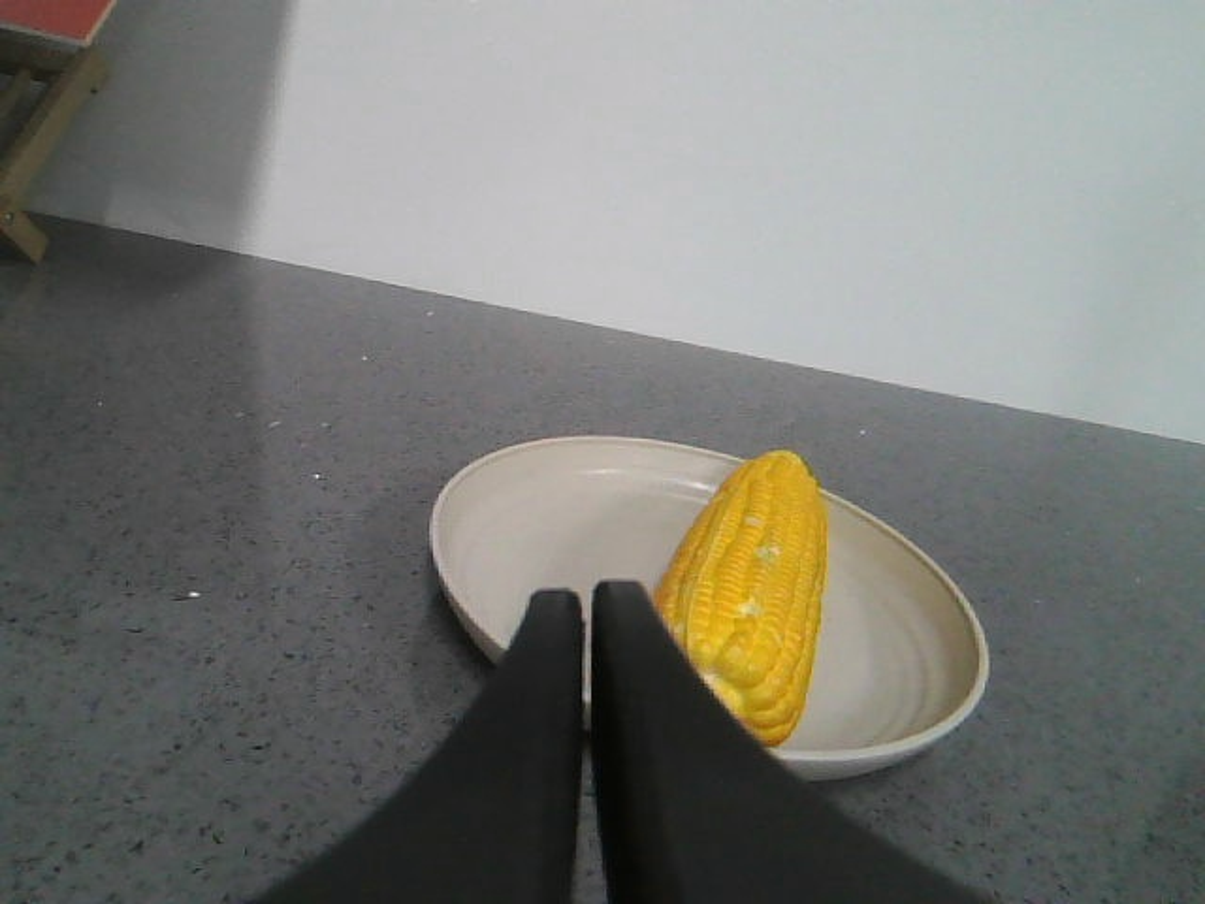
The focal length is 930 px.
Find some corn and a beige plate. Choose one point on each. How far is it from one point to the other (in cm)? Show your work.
Corn: pixel (739, 594), depth ≈ 30.8 cm
Beige plate: pixel (575, 513), depth ≈ 41.1 cm
Gap in the image plane ≈ 5.7 cm
Depth gap = 41.1 - 30.8 = 10.3 cm
Total distance = √(gap in the image plane² + depth gap²) = √(5.7² + 10.3²) = 11.8 cm
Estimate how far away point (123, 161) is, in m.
0.688
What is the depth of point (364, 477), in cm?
42.0
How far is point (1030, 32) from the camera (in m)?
0.622
